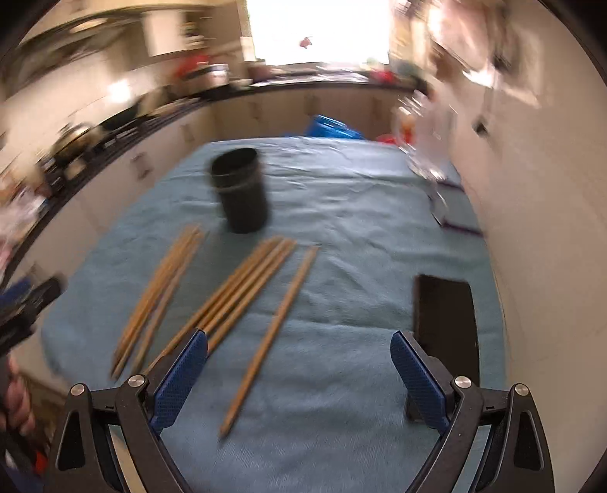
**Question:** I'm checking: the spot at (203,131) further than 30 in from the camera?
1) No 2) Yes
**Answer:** 2) Yes

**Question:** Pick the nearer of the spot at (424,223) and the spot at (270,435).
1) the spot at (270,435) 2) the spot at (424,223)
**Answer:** 1) the spot at (270,435)

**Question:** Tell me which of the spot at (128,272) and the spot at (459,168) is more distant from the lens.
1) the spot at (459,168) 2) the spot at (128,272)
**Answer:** 1) the spot at (459,168)

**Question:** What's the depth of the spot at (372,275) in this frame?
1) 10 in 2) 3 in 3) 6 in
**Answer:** 1) 10 in

